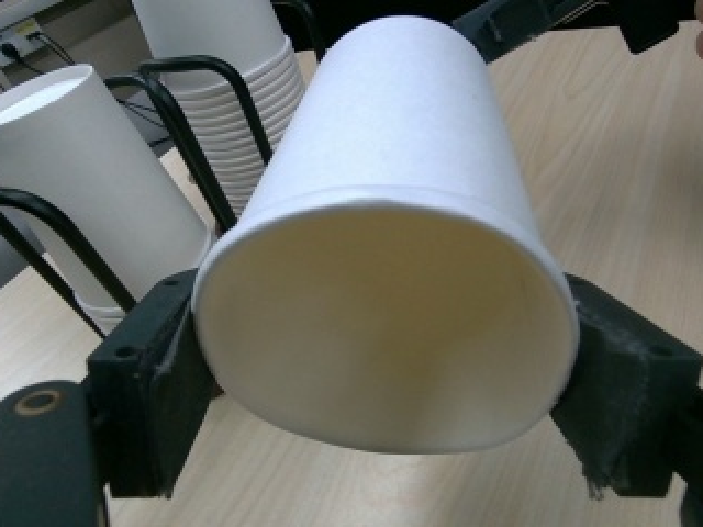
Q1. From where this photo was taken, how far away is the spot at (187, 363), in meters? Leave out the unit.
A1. 0.077

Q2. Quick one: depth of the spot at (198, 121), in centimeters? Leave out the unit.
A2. 24.5

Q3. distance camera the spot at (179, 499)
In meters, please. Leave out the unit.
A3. 0.198

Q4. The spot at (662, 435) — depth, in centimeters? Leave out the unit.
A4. 6.8

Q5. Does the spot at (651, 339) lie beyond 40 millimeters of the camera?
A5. yep

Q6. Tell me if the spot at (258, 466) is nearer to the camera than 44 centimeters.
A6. yep

